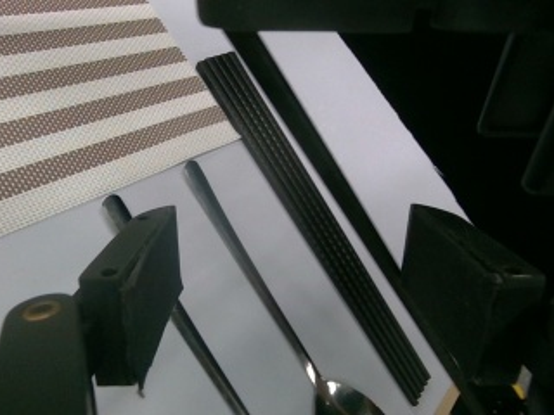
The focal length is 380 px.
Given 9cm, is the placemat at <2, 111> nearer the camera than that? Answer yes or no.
No.

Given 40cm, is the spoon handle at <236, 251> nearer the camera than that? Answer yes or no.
Yes.

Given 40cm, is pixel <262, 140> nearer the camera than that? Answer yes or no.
Yes.

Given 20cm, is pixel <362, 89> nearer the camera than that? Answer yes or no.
No.

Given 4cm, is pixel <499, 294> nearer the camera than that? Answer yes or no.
No.

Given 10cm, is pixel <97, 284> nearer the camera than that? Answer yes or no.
Yes.

